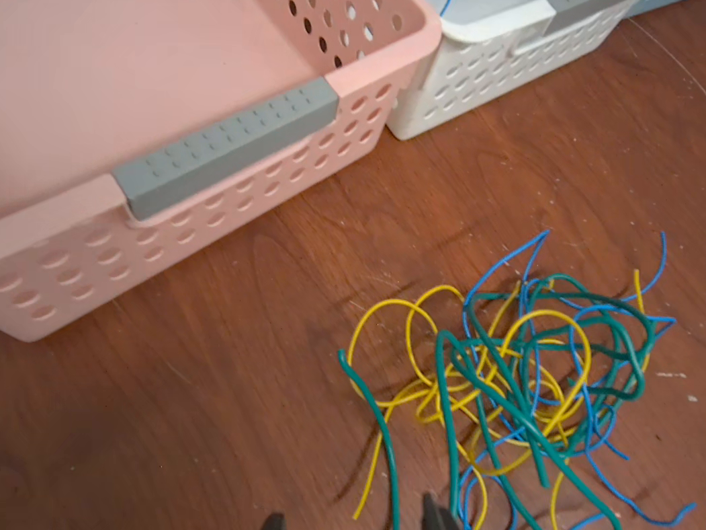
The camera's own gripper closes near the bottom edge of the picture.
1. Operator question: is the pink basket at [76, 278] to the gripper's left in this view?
Yes.
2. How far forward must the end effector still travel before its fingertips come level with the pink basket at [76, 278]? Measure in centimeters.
8.6 centimeters.
